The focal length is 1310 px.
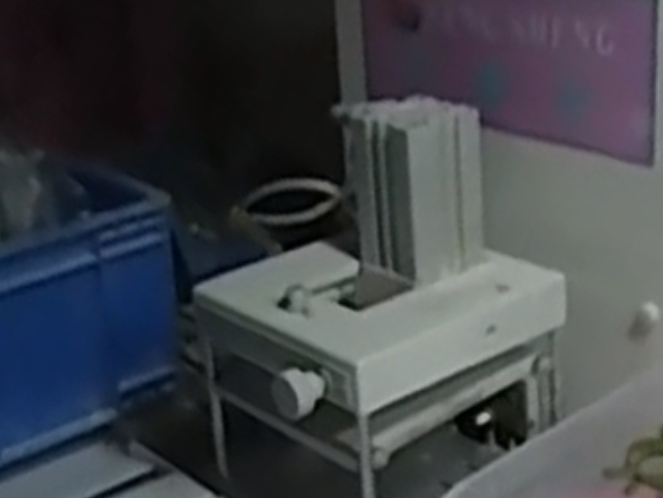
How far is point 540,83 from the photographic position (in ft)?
2.069

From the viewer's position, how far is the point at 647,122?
58.1cm

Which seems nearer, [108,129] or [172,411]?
[172,411]

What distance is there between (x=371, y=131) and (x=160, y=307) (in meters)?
0.207

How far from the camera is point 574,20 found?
1.969 feet

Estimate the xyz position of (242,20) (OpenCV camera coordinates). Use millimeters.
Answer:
(-90, -231, 1336)

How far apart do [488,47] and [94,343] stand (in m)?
0.267

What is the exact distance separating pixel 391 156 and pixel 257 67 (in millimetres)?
749

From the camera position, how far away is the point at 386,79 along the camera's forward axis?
2.321 ft

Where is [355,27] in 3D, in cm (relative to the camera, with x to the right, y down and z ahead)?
(1.3, -12.0, 71.8)

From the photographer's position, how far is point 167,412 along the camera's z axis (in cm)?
75.6

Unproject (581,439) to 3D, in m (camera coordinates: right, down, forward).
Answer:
(0.096, 0.073, 0.503)

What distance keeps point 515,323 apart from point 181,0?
86.6 cm

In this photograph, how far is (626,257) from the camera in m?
0.679

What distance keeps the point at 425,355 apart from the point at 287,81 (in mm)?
785

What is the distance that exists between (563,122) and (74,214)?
0.934 feet

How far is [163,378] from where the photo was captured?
763mm

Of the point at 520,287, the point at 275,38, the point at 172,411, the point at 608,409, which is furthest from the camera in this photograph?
the point at 275,38

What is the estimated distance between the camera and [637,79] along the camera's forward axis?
1.902 feet

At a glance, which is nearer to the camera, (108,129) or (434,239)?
(434,239)

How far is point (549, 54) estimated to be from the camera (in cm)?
61.9

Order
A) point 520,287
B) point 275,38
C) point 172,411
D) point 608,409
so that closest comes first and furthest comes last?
point 608,409
point 520,287
point 172,411
point 275,38
